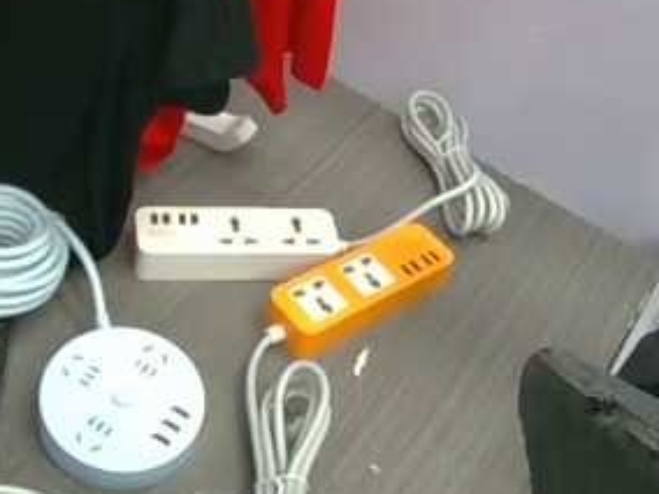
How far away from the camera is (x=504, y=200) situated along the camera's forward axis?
0.874 meters

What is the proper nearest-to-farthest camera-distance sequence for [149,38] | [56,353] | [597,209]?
[149,38] → [56,353] → [597,209]

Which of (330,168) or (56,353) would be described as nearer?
(56,353)

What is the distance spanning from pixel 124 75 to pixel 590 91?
0.452 metres

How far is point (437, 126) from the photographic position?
93.9 centimetres

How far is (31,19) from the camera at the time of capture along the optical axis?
0.603 m

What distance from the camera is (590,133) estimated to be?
916 mm

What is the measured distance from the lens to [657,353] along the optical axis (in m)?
0.632

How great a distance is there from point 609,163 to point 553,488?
2.711ft

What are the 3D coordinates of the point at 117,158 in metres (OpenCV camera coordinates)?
(-0.143, -0.059, 0.661)

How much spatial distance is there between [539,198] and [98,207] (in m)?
0.425

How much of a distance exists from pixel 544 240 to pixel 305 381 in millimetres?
280

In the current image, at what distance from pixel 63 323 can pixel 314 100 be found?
0.356 metres

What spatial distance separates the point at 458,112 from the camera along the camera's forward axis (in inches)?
38.04

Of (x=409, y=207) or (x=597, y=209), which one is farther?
(x=597, y=209)

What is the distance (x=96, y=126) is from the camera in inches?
25.32

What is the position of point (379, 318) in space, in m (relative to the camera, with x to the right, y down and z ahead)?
(0.036, 0.055, 0.781)

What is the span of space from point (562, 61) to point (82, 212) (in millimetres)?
443

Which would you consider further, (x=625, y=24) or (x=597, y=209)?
(x=597, y=209)

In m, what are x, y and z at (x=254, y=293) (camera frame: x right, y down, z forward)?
(-0.060, 0.035, 0.773)

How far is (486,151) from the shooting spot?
97.9 cm

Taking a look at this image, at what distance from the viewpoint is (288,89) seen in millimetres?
955

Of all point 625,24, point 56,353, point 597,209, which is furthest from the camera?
point 597,209
